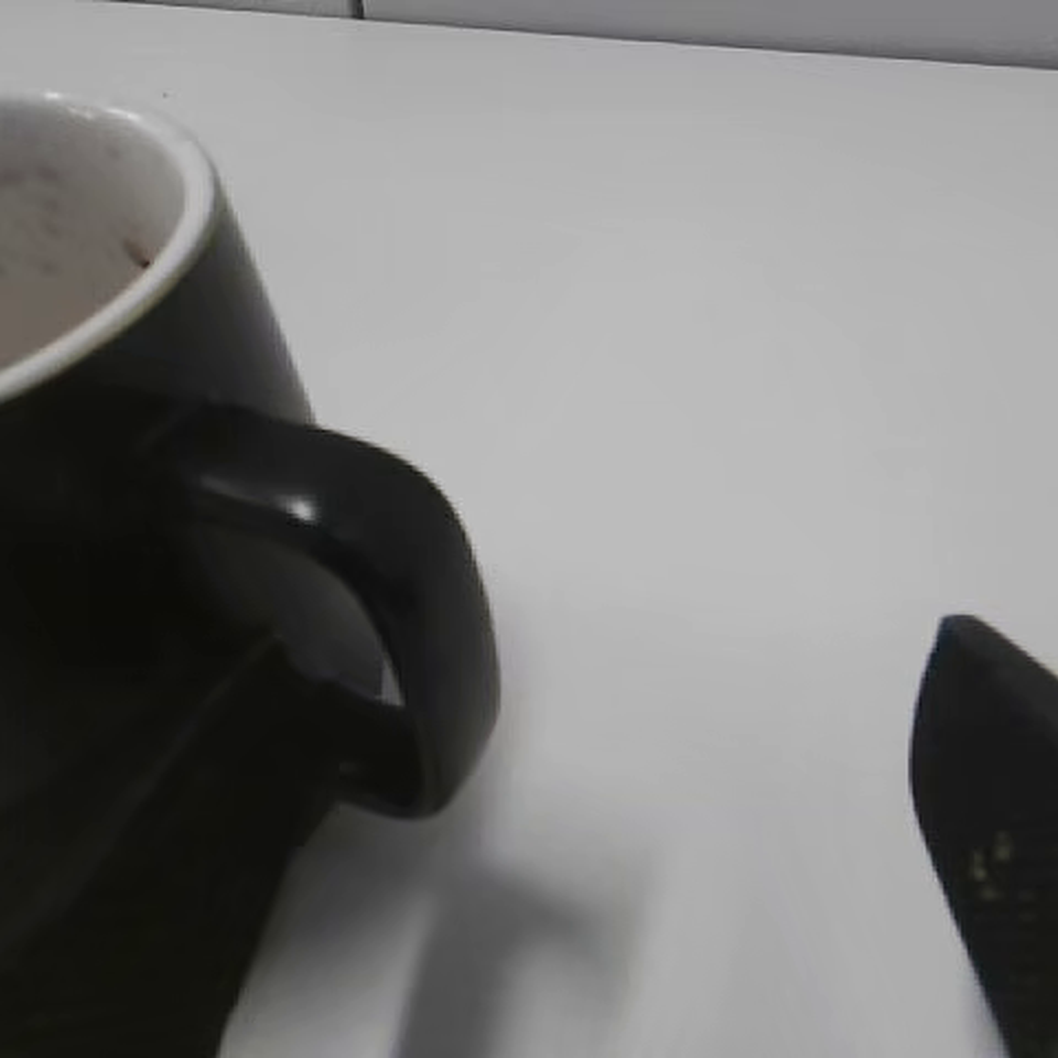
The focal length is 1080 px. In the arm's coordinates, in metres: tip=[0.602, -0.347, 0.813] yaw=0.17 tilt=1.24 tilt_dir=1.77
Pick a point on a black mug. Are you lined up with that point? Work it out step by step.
Black mug: at (144, 523)
Going straight down, the gripper lands at: (632, 902)
Offset right in the picture: about -0.046 m
Offset up in the picture: about 0.007 m
Picture right, in the arm's axes = (cos(yaw), sin(yaw)) = (cos(0.17), sin(0.17)) = (0.986, 0.169)
Picture up, in the arm's axes = (-sin(yaw), cos(yaw)) = (-0.169, 0.986)
Move = offset right * picture right + offset up * picture up = -0.046 * (0.986, 0.169) + 0.007 * (-0.169, 0.986) = (-0.047, -0.001) m
New position = tip + move = (0.602, -0.347) + (-0.047, -0.001) = (0.555, -0.348) m
Length of the move = sqrt((-0.047)^2 + (-0.001)^2) = 0.047 m
Lined up (within 0.02 m)? 0.047 >= 0.02, so no
